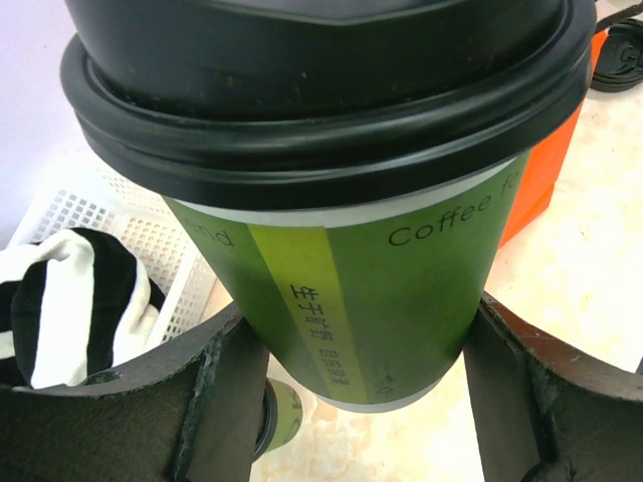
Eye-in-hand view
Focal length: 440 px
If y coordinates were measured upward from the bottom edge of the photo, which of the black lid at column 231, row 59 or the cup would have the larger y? the black lid
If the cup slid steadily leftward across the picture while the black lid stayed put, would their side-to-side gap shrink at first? yes
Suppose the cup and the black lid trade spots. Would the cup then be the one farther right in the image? no
